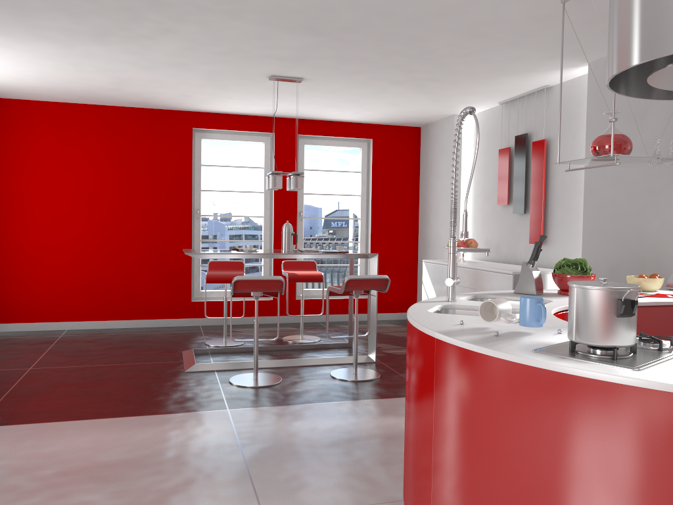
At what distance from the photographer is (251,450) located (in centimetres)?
321

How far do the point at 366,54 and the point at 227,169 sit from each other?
3172 millimetres

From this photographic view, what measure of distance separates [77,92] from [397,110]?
11.5ft

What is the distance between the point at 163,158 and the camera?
695 centimetres

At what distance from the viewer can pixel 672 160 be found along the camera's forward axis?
3.18m

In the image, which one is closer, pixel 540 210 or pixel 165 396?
pixel 165 396

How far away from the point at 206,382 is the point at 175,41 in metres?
2.61

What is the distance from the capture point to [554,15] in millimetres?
3706

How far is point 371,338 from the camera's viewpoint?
5.37 m

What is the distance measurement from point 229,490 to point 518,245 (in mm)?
4249

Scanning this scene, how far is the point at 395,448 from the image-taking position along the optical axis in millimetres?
3272

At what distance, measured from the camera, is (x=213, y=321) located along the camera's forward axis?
7.18 meters

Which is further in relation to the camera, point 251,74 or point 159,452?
point 251,74

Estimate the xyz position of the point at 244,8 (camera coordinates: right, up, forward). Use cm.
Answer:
(-58, 154, 368)

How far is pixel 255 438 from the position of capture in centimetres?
338

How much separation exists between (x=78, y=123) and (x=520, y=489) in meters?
6.48

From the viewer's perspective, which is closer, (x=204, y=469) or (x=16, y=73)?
(x=204, y=469)

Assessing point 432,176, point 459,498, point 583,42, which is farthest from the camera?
point 432,176

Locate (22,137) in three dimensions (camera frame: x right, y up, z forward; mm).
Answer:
(-3518, 1290, 6520)

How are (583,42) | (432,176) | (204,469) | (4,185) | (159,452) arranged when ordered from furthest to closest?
(432,176), (4,185), (583,42), (159,452), (204,469)

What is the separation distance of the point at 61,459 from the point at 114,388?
1.33 metres

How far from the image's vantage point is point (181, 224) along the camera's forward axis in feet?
23.1

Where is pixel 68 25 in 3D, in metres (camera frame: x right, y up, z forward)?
(-1.86, 1.57, 4.04)
